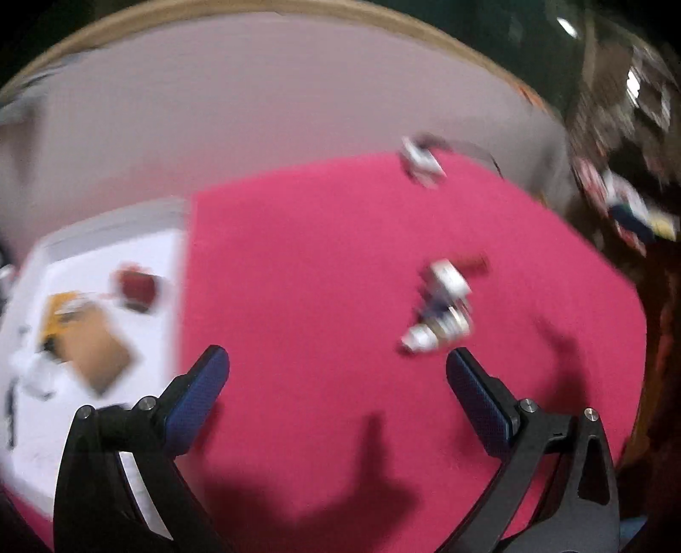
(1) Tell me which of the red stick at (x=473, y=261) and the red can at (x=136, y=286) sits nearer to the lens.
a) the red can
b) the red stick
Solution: a
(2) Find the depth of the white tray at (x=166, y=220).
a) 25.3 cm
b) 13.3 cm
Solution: a
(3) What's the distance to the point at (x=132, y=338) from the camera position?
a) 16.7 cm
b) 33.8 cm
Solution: a
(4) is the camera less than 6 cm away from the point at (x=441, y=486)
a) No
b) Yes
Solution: a
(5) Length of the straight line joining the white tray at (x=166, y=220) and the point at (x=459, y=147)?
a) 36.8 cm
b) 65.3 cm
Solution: b
